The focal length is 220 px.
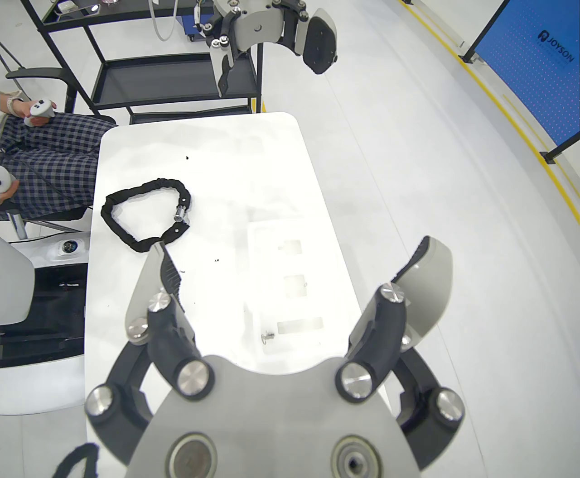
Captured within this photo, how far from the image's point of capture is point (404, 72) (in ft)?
6.552

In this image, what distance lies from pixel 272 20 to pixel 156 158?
0.517 m

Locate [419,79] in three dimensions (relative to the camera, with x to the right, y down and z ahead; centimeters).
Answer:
(133.3, -146.2, 196.9)

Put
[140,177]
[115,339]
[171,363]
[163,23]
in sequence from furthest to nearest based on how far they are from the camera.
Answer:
[163,23] → [140,177] → [115,339] → [171,363]

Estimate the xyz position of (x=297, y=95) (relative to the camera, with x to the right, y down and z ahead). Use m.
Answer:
(0.121, -1.105, 1.731)

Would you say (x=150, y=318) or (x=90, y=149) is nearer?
(x=150, y=318)

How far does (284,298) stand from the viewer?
469mm

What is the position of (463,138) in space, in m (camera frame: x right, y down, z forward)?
(1.516, -0.766, 1.693)

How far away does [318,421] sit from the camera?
5.0 centimetres

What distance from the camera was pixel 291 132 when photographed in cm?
68.8

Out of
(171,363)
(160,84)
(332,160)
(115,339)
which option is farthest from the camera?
(332,160)

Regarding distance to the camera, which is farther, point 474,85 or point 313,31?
point 474,85

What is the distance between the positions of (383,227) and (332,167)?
20.39 inches

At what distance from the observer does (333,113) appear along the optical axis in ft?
5.508

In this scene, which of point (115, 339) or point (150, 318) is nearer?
point (150, 318)

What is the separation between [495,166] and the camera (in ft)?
5.271

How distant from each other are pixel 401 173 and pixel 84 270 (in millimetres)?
1788

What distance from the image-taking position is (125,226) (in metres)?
0.519

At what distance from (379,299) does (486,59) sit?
124.68 inches

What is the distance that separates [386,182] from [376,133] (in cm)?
45.6

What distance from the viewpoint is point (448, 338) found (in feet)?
3.504

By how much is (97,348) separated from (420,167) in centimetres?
190.6

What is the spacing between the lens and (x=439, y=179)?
4.904ft
